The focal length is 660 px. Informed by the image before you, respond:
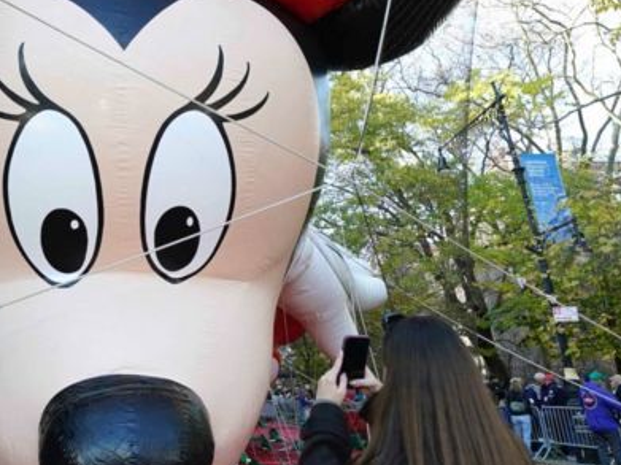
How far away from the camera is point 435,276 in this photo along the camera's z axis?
661 inches

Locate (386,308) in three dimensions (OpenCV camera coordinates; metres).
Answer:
(1.54, 1.71, 16.35)

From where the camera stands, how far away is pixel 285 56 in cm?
288

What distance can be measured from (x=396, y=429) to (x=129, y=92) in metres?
1.52

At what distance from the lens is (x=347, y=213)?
15.7m

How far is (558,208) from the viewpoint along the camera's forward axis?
1271 centimetres

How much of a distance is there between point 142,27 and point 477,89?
12923 millimetres

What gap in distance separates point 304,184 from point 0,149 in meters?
1.32

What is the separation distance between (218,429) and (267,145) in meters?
1.13

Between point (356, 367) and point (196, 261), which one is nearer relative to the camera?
point (356, 367)

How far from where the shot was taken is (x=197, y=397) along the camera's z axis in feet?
7.63

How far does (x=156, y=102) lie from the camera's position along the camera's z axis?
8.03 feet

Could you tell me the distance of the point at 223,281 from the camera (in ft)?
8.93

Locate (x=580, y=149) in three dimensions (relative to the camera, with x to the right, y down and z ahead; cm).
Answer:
(656, -221, 1927)

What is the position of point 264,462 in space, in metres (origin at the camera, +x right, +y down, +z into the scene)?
(-0.68, 2.94, 8.80)

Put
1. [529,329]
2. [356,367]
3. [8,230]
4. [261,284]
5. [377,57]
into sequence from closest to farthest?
[356,367] < [8,230] < [261,284] < [377,57] < [529,329]

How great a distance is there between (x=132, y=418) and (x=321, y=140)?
168 centimetres

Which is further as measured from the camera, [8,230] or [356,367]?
[8,230]

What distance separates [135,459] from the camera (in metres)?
2.01

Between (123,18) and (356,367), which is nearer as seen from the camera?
(356,367)

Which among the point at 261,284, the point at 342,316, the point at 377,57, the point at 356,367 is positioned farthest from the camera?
the point at 342,316

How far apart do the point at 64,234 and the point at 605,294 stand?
39.1 feet

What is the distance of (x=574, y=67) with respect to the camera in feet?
59.8
